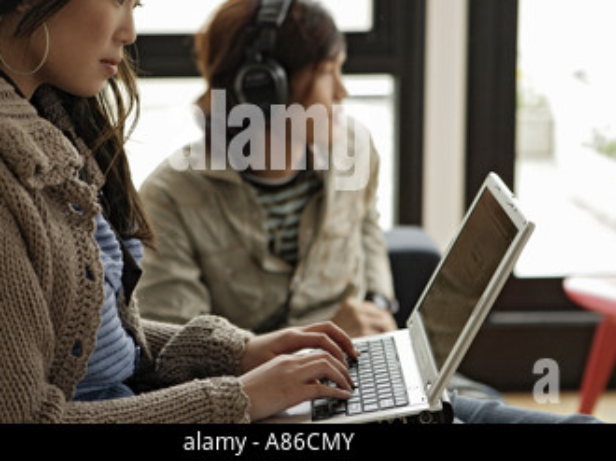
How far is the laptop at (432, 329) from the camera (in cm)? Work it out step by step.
Opposite edges: (494, 173), (271, 423)
Actual size ≈ 39.0 cm
Size in pixels = √((494 − 271)² + (423 − 173)²) = 335 px
Focal length ≈ 2420 px
Depth = focal length × actual size / size in pixels = 2420 × 39.0 / 335 = 281.7 cm
